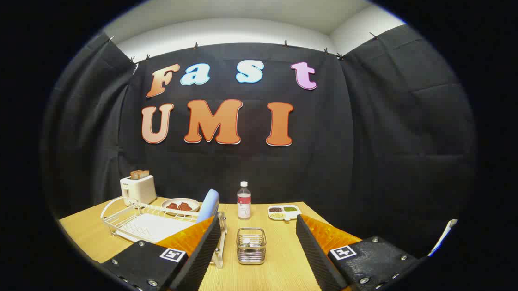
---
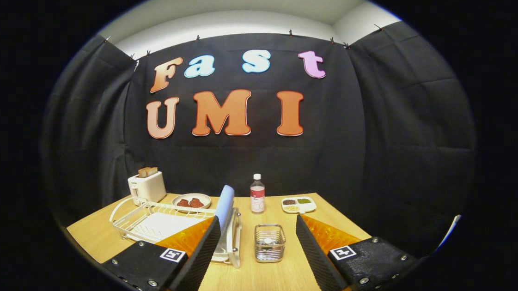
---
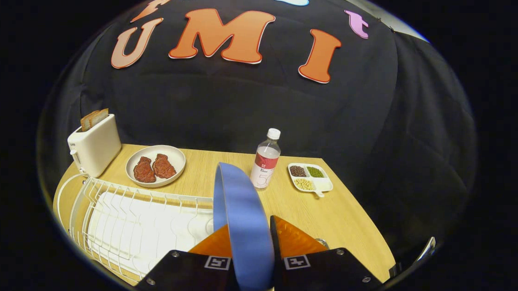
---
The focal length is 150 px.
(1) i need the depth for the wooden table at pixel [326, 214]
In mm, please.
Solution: Roughly 343 mm.
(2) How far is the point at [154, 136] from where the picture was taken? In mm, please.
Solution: Roughly 574 mm.
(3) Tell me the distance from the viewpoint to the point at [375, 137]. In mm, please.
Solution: Roughly 658 mm.
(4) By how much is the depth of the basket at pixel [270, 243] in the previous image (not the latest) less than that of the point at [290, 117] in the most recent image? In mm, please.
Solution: 334 mm.
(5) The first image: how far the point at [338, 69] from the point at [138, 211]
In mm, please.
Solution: Roughly 1581 mm.
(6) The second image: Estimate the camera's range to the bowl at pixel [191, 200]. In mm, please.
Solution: Roughly 647 mm.
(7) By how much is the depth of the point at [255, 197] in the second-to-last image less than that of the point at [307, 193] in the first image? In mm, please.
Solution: 313 mm.
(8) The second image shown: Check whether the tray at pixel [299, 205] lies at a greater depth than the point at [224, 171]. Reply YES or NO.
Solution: NO.
